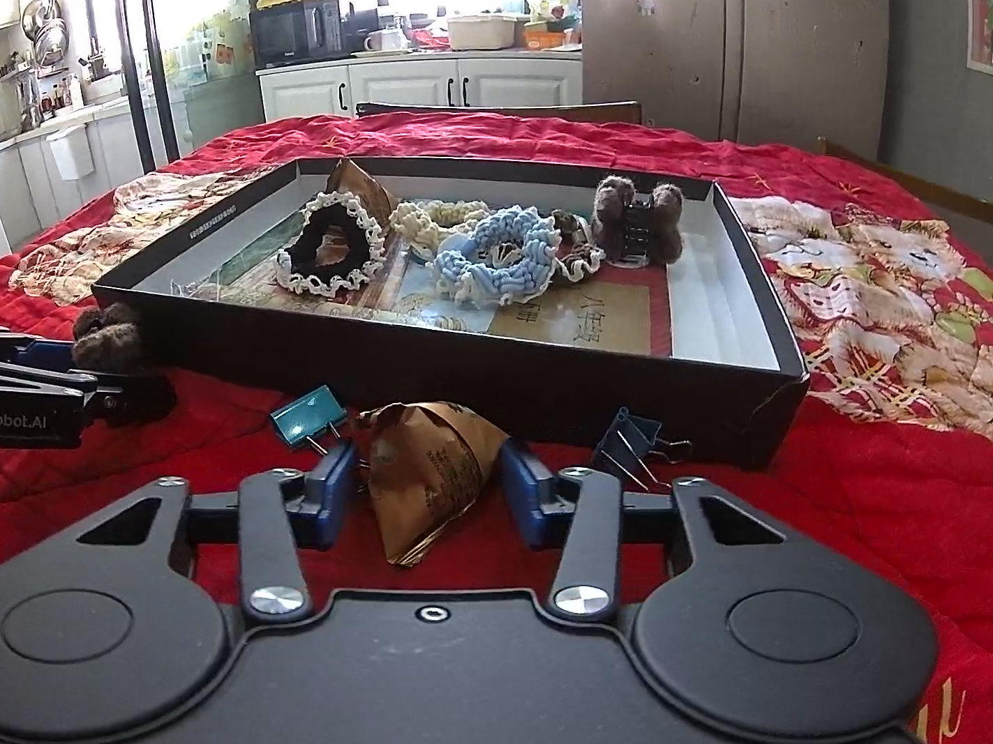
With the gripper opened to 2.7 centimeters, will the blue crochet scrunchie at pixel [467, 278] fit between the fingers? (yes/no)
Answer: no
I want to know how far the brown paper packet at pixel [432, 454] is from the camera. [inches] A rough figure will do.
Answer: 5
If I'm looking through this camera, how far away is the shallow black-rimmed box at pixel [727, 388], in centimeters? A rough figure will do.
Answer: 14
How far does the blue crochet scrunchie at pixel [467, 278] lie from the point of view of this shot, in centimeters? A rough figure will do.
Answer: 24
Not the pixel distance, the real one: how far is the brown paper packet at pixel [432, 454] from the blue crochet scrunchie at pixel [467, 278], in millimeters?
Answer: 119
